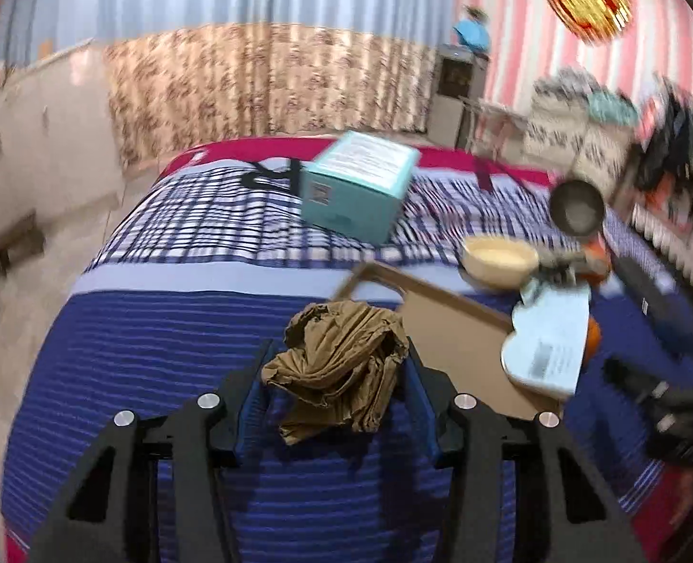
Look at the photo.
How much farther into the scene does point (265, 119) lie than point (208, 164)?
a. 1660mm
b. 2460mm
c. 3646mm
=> a
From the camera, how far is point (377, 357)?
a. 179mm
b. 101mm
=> b
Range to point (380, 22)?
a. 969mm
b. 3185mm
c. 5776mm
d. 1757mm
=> d
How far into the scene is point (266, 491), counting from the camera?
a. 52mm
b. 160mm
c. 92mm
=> c
